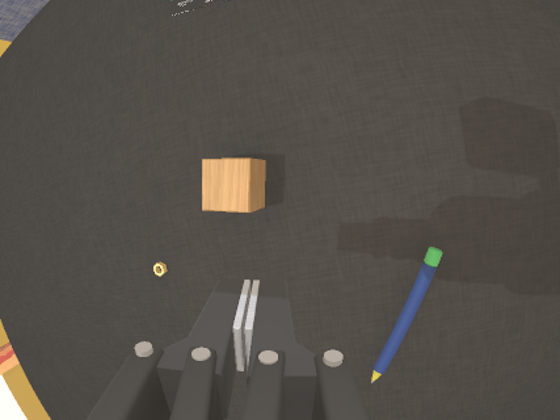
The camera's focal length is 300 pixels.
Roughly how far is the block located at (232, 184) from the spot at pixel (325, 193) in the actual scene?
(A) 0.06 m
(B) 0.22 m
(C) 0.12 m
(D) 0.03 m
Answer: A
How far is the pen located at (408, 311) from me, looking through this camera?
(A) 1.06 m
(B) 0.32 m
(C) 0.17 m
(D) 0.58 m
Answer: C
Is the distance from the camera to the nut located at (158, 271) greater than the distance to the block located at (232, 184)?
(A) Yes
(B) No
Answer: A
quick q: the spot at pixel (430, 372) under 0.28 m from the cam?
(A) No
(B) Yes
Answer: B
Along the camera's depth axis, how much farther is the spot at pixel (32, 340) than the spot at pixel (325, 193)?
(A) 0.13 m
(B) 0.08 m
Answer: A
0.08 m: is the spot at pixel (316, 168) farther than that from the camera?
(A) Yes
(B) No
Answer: A
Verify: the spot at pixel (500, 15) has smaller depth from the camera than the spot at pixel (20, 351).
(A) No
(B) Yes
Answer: B
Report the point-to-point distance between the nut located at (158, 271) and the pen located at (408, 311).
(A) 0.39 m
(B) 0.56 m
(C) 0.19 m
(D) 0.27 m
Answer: C
